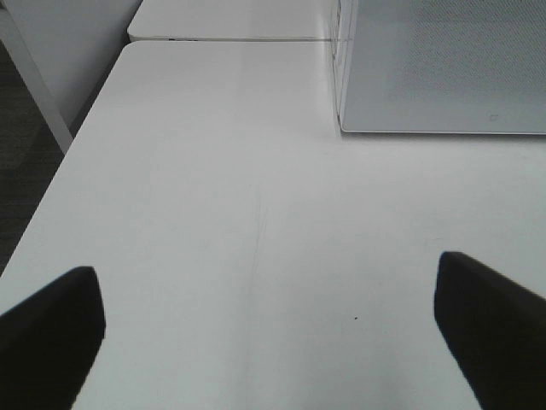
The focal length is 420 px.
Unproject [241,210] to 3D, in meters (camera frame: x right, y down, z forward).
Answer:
(-0.033, 0.027, 0.472)

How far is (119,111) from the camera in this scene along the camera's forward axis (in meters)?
0.601

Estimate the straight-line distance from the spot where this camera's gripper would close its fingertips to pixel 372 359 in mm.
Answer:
278

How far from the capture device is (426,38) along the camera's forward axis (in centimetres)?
44.2

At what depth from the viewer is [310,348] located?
367mm

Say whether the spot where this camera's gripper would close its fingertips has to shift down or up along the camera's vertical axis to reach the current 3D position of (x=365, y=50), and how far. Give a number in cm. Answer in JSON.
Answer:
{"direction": "up", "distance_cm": 17.5}

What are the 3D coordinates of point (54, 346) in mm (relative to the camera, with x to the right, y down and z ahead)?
(-49, 36, 97)

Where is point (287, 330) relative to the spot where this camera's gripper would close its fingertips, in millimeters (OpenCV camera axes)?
(14, 97, 257)

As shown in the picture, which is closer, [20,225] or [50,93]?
[50,93]

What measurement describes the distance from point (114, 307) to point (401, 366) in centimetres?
26.1

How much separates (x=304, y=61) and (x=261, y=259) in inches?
14.54

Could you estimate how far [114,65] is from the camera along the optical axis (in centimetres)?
68.1

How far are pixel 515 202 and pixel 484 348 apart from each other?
16.89 inches

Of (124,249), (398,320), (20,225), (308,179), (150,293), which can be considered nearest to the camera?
(398,320)

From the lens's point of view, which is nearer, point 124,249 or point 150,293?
point 150,293

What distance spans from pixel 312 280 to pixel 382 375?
0.102 metres

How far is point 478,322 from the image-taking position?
0.331ft

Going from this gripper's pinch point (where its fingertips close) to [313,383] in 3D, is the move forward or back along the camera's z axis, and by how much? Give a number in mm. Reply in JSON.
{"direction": "forward", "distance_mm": 226}

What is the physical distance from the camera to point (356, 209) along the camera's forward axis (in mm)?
467

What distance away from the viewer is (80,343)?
108 mm

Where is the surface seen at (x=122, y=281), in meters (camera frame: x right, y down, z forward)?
(-0.147, 0.093, 0.417)

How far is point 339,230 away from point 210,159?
0.188 metres

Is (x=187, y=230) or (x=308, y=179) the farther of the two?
(x=308, y=179)

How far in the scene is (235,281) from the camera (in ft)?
1.354

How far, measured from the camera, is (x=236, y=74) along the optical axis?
2.143 ft

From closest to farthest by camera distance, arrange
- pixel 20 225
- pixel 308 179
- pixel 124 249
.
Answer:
pixel 124 249 → pixel 308 179 → pixel 20 225

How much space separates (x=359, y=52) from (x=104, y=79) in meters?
0.450
